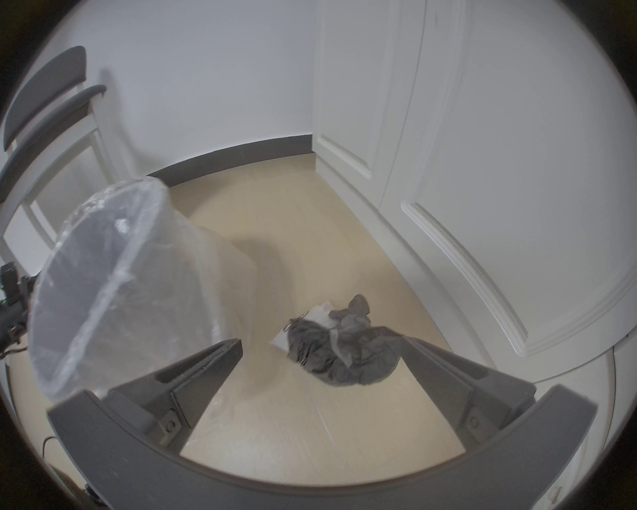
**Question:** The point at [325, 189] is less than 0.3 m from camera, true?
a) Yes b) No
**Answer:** b

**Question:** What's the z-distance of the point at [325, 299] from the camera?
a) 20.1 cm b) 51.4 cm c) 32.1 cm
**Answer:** c

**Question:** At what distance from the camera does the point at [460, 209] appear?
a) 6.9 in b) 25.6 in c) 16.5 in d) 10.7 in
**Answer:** a

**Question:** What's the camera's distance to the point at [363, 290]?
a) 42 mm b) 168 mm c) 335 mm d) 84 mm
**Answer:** c

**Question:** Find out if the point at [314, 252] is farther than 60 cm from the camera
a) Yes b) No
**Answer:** b

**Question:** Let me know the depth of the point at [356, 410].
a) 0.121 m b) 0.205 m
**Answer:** b

